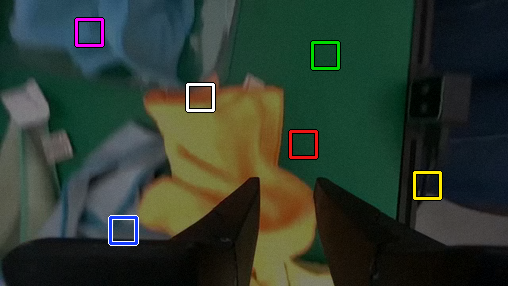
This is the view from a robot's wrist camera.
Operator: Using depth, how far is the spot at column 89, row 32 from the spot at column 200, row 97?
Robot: roughly 12.2 cm
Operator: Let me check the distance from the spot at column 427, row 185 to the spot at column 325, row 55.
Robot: roughly 18.3 cm
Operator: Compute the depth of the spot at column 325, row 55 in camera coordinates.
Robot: roughly 28.5 cm
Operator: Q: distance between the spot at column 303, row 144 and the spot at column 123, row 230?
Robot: roughly 20.7 cm
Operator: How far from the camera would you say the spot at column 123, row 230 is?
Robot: roughly 25.5 cm
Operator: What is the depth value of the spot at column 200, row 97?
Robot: roughly 26.5 cm
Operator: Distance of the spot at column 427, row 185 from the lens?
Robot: roughly 28.2 cm
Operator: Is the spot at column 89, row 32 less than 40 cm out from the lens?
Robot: yes
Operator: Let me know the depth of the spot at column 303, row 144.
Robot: roughly 29.0 cm
